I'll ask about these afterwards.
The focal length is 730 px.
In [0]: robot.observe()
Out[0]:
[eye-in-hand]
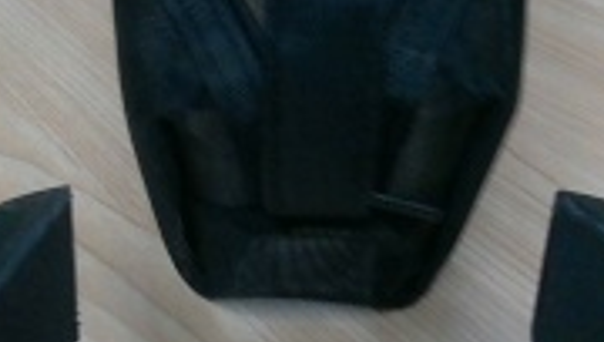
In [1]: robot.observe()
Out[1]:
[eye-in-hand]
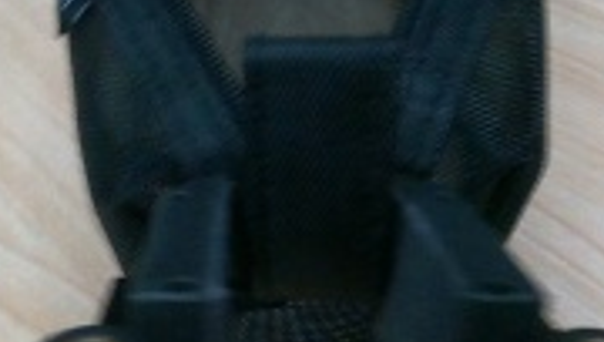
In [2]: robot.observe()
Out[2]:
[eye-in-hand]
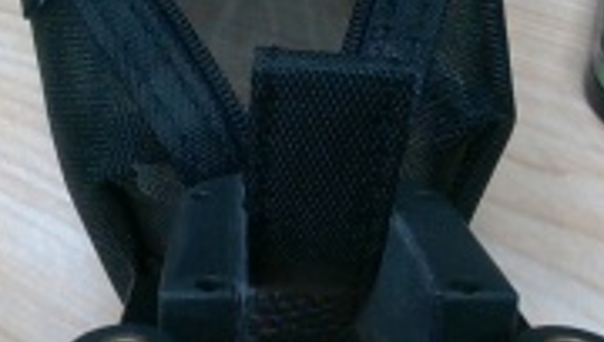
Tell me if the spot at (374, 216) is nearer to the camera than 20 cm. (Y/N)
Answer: Y.
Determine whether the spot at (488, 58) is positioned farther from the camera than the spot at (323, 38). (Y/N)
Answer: N.
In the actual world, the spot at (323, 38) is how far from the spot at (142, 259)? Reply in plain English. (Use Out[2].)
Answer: The distance is about 12.0 cm.
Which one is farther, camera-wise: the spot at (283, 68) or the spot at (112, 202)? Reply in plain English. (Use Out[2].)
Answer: That would be the spot at (112, 202).
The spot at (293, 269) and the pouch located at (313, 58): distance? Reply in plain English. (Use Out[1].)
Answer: That's roughly 2.8 cm.
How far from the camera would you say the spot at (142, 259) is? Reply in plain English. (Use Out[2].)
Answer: 10.8 cm or so.
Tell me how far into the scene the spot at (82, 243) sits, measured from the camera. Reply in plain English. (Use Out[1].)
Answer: Looks like 16.9 cm.
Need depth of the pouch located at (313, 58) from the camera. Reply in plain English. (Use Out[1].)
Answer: Depth: 8.7 cm.
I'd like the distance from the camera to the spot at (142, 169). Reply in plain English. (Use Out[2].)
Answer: About 10.0 cm from the camera.
